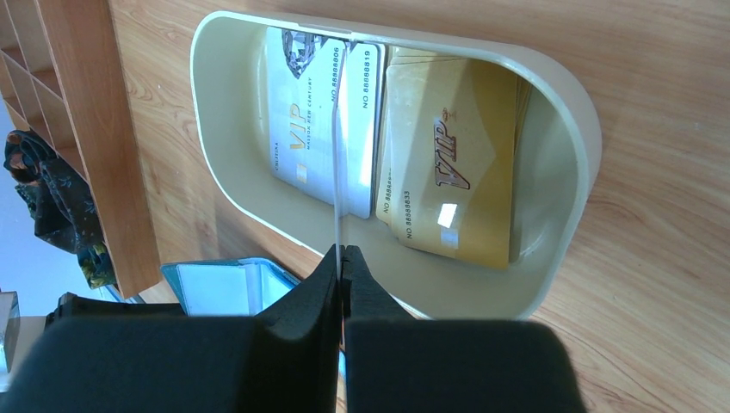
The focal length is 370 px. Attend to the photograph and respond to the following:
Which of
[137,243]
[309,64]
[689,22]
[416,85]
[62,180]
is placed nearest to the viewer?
[689,22]

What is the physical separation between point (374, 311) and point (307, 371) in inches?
1.21

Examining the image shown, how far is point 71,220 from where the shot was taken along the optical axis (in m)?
0.373

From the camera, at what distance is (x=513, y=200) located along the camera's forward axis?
148 millimetres

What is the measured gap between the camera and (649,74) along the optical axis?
0.370 feet

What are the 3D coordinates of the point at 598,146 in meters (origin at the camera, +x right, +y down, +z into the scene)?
(0.075, -0.018, 0.117)

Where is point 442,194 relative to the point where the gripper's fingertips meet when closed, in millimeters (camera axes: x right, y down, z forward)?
(41, -24, 14)

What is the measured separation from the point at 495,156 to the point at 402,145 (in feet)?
0.138

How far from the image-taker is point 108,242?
1.341ft

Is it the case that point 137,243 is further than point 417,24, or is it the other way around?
point 137,243

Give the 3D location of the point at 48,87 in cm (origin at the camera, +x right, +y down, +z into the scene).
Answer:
(-29.2, -10.9, 34.1)

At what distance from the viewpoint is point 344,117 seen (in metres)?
0.181

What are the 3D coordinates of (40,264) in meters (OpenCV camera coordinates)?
(-0.589, 0.111, 0.671)

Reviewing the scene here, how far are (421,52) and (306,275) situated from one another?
0.595ft

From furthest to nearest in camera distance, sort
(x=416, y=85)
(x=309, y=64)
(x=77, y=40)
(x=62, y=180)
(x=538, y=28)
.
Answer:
(x=62, y=180) → (x=77, y=40) → (x=309, y=64) → (x=416, y=85) → (x=538, y=28)

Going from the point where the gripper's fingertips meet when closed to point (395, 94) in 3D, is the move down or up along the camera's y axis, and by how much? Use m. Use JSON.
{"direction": "up", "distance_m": 0.067}

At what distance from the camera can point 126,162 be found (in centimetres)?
38.4

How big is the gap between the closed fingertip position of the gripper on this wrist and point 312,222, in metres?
0.054

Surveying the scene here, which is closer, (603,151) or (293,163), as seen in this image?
(603,151)

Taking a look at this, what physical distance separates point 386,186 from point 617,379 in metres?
0.130

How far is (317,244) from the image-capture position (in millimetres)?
184

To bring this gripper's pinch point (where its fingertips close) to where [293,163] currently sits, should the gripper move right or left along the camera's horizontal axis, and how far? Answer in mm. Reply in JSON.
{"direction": "left", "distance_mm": 34}

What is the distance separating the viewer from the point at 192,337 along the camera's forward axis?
1.26 inches

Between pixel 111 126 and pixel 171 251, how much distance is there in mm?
152

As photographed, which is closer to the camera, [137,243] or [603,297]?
[603,297]

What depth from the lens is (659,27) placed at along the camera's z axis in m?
0.108

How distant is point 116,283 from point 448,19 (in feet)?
1.625
